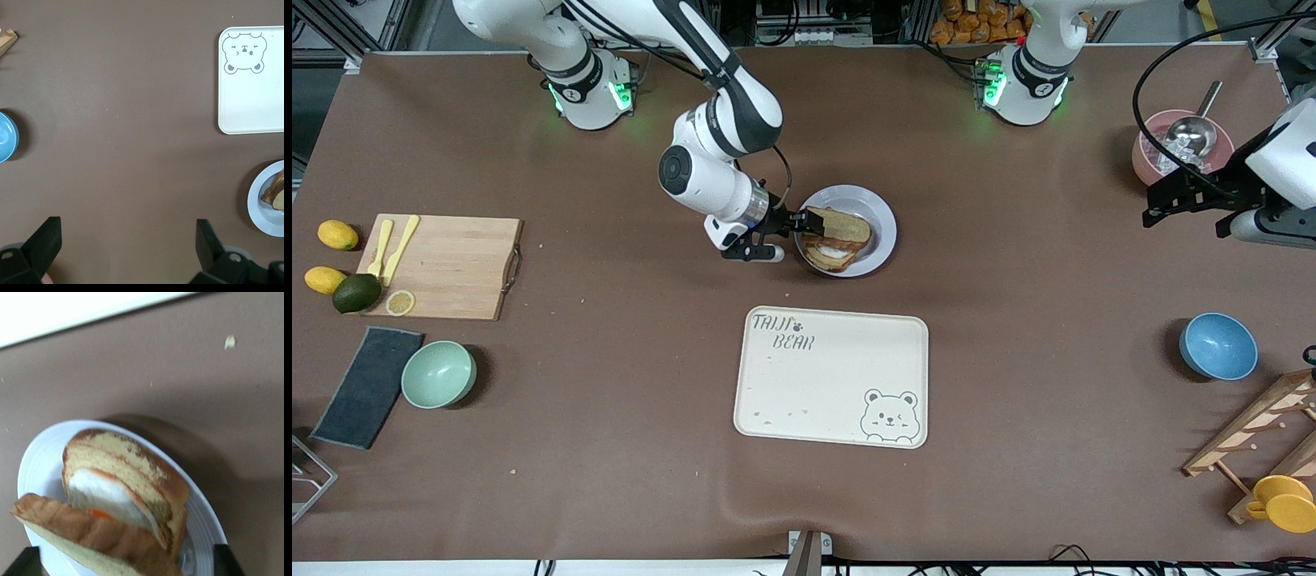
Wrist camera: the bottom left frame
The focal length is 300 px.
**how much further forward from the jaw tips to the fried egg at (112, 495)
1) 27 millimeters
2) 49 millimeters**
2

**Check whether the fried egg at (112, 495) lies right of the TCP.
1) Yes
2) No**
2

